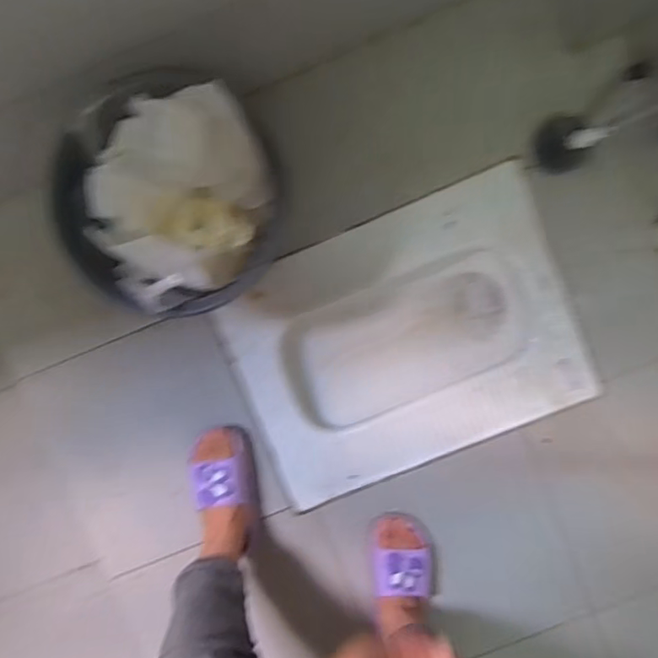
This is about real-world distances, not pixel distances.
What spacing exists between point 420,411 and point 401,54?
0.641 meters

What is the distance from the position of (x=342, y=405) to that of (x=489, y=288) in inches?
15.16

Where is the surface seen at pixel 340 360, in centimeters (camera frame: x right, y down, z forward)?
(2.2, 6.2, 106.4)

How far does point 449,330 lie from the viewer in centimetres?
114.8

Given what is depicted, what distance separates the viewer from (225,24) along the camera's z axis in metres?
0.871

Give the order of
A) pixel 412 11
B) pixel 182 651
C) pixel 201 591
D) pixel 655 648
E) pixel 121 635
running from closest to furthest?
pixel 182 651 < pixel 201 591 < pixel 412 11 < pixel 655 648 < pixel 121 635

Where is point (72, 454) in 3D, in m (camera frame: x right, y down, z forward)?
(-0.545, 0.267, 1.148)

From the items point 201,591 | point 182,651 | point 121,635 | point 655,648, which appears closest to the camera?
point 182,651

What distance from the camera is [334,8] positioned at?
89.7 cm

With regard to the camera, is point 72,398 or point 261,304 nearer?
point 261,304

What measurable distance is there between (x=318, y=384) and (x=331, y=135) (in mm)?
475

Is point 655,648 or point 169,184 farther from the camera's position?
point 655,648

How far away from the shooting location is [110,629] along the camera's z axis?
3.923ft

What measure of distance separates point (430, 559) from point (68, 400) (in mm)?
792

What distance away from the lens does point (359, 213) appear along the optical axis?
3.583 feet

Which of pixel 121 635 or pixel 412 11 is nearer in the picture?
pixel 412 11

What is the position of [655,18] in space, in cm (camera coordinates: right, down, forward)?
(48.7, -46.3, 80.3)

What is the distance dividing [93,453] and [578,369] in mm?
990

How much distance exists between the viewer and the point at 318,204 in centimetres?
105.7

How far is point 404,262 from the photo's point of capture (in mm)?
1013

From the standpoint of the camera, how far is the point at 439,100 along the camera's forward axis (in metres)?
1.008

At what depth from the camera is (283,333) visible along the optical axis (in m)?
0.984

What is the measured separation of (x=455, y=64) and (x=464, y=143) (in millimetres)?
143
